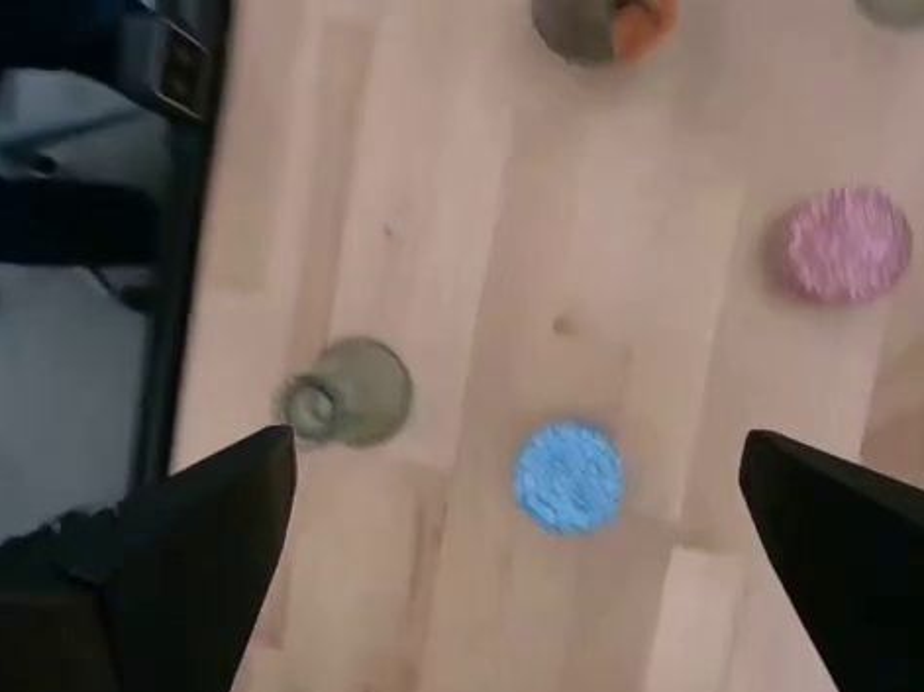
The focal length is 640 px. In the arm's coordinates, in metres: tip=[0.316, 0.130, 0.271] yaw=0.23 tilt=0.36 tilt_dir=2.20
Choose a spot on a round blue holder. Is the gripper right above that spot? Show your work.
Round blue holder: pixel (571, 473)
Going straight down, the gripper lands at: (551, 369)
Error right in the picture ≈ 0.012 m
Error up in the picture ≈ -0.056 m
Picture right, in the arm's axes = (cos(yaw), sin(yaw)) = (cos(0.23), sin(0.23)) = (0.974, 0.228)
Picture up, in the arm's axes = (-sin(yaw), cos(yaw)) = (-0.228, 0.974)
Move = error right · picture right + error up · picture up = 0.012 · (0.974, 0.228) + (-0.056) · (-0.228, 0.974) = (0.024, -0.052) m
Goal = tip + move = (0.316, 0.130) + (0.024, -0.052) = (0.340, 0.078) m
Distance to move = √(0.024² + (-0.052)²) = 0.057 m
Lined up (within 0.02 m)? 0.057 ≥ 0.02, so no
